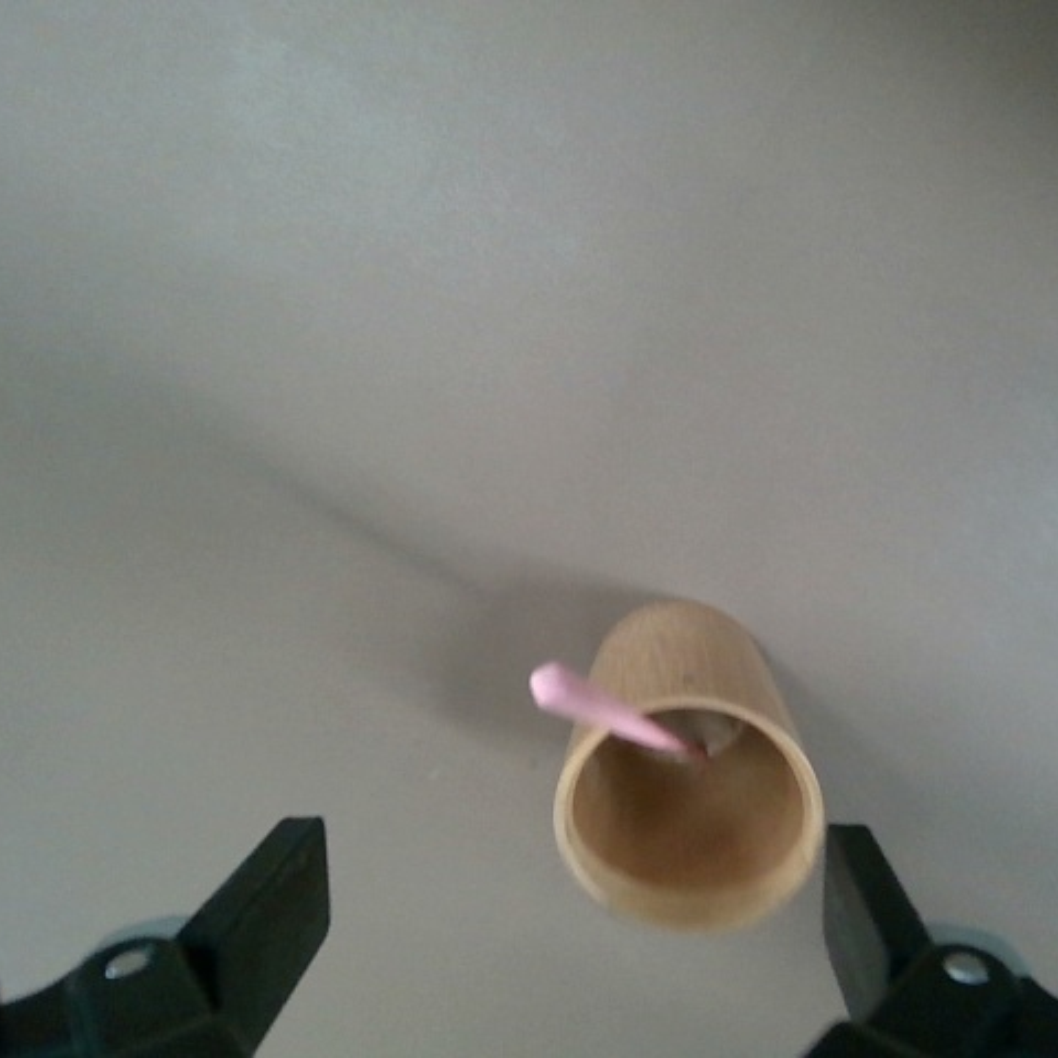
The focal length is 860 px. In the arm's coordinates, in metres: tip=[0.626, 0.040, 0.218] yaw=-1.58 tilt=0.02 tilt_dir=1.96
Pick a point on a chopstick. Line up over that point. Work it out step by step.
Chopstick: at (613, 717)
Spot straight below the gripper: (607, 695)
Gap right in the image: about 0.002 m
Gap up in the image: about -0.006 m
Image right, in the arm's axes = (cos(yaw), sin(yaw)) = (cos(-1.58), sin(-1.58)) = (-0.009, -1.000)
Image up, in the arm's axes = (-sin(yaw), cos(yaw)) = (1.000, -0.009)
Move = gap right * image right + gap up * image up = 0.002 * (-0.009, -1.000) + (-0.006) * (1.000, -0.009) = (-0.006, -0.002) m
Goal = tip + move = (0.626, 0.040) + (-0.006, -0.002) = (0.620, 0.038) m
Length of the move = sqrt((-0.006)^2 + (-0.002)^2) = 0.006 m
Lined up to begin with (within 0.02 m)? 0.006 < 0.02, so yes
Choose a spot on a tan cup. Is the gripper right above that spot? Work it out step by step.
Tan cup: at (693, 772)
Spot straight below the gripper: (607, 695)
Gap right in the image: about 0.031 m
Gap up in the image: about -0.069 m
Image right, in the arm's axes = (cos(yaw), sin(yaw)) = (cos(-1.58), sin(-1.58)) = (-0.009, -1.000)
Image up, in the arm's axes = (-sin(yaw), cos(yaw)) = (1.000, -0.009)
Move = gap right * image right + gap up * image up = 0.031 * (-0.009, -1.000) + (-0.069) * (1.000, -0.009) = (-0.069, -0.030) m
Goal = tip + move = (0.626, 0.040) + (-0.069, -0.030) = (0.557, 0.010) m
Length of the move = sqrt((-0.069)^2 + (-0.030)^2) = 0.075 m
Lined up (within 0.02 m)? 0.075 >= 0.02, so no
